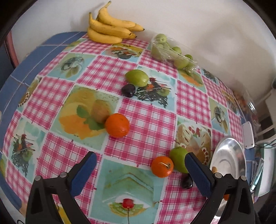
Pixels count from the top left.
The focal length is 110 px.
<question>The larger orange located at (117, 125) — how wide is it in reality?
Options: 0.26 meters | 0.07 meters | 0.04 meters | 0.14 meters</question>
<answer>0.04 meters</answer>
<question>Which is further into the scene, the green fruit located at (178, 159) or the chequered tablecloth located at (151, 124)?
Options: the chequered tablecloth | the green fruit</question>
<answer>the chequered tablecloth</answer>
